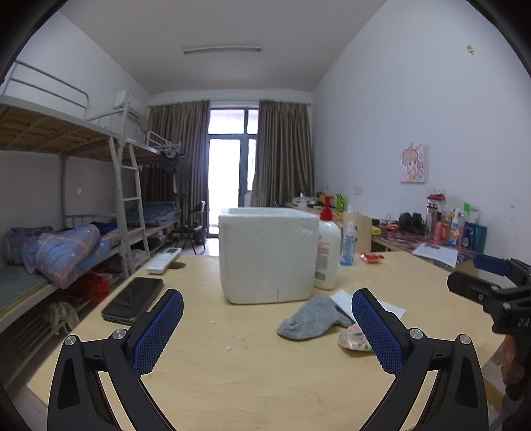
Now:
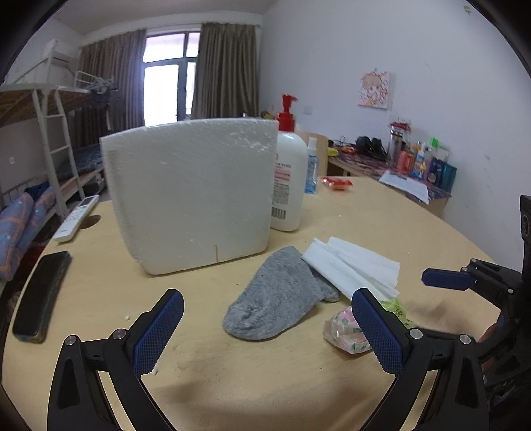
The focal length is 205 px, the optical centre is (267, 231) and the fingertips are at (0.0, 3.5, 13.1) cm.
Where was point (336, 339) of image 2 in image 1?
[344, 341]
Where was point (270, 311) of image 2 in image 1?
[306, 323]
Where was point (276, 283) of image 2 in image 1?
[312, 312]
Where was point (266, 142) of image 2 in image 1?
[312, 229]
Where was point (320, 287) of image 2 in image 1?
[339, 315]
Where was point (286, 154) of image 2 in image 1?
[326, 236]
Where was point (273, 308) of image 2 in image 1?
[308, 322]
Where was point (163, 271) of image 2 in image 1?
[241, 302]
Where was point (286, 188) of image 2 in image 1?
[326, 258]
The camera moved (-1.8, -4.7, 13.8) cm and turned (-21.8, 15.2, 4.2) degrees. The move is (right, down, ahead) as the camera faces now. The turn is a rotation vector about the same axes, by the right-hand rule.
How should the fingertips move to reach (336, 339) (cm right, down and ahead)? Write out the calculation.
Same point in image 1: (344, 341)
Lens distortion: too large to triangulate
Depth by eye ≈ 14.3 cm
Right of the camera ≈ 5.7 cm
Down from the camera ≈ 8.8 cm
Offset = (right, down, depth) - fingertips = (5.7, 8.8, 14.3) - (0.0, 3.5, 13.1) = (5.7, 5.3, 1.2) cm
Between the fingers? no
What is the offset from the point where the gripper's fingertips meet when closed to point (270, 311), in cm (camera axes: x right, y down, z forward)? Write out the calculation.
Same point in image 1: (306, 323)
Lens distortion: too large to triangulate
Depth by eye ≈ 16.7 cm
Right of the camera ≈ 0.3 cm
Down from the camera ≈ 6.9 cm
Offset = (right, down, depth) - fingertips = (0.3, 6.9, 16.7) - (0.0, 3.5, 13.1) = (0.3, 3.4, 3.6) cm
Between the fingers? no
